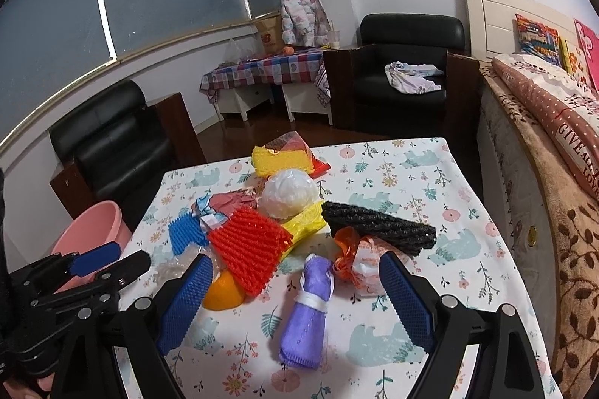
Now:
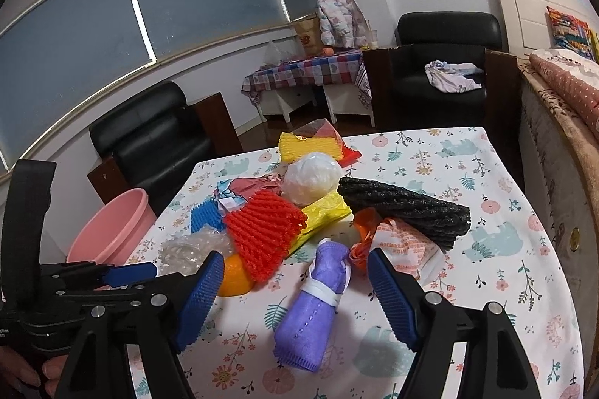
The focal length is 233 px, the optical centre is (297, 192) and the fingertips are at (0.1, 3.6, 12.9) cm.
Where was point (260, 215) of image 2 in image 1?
[247, 234]
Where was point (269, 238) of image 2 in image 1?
[260, 257]
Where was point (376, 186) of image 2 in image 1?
[357, 211]
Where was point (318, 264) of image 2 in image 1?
[309, 278]
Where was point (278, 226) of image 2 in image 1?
[268, 246]
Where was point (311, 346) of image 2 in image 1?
[312, 348]
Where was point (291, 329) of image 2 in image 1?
[294, 336]
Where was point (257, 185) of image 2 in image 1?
[235, 200]
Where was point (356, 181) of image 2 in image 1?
[338, 206]
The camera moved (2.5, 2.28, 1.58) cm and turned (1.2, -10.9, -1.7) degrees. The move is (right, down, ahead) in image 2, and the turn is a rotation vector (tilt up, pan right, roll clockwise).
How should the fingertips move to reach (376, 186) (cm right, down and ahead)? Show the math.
Match in image 1: (357, 211)
Lens distortion: small
With the camera's turn undone = (357, 211) rotated by (-1.2, 10.9, 1.7) degrees = (407, 220)
Disparity in y = 220 - 186 = 34 px
Pixels from centre = 220 - 192 = 28 px
Depth = (focal length · move down - pixels from centre · move ahead) / disparity = (233 · 2.28 - 28 · 1.58) / 34 = (531.24 - 44.24) / 34 = 487 / 34 = 14.3 cm
Right of the camera ≈ 5.1 cm
Down from the camera ≈ -0.4 cm
Offset = (right, down, depth) - fingertips = (5.1, -0.4, 14.3) - (0.1, 3.6, 12.9) = (5.0, -4.0, 1.4) cm
Between the fingers? no
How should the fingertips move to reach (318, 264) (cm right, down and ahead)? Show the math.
Match in image 1: (309, 278)
Lens distortion: small
With the camera's turn undone = (309, 278) rotated by (-1.2, 10.9, 1.7) degrees = (352, 287)
Disparity in x = 352 - 318 = 34 px
Pixels from centre = 352 - 297 = 55 px
Depth = (focal length · move right - pixels from centre · move ahead) / disparity = (233 · 2.5 - 55 · 1.58) / 34 = (582.5 - 86.9) / 34 = 495.6 / 34 = 14.6 cm
Right of the camera ≈ 1.4 cm
Down from the camera ≈ 4.7 cm
Offset = (right, down, depth) - fingertips = (1.4, 4.7, 14.6) - (0.1, 3.6, 12.9) = (1.3, 1.1, 1.7) cm
Between the fingers? maybe
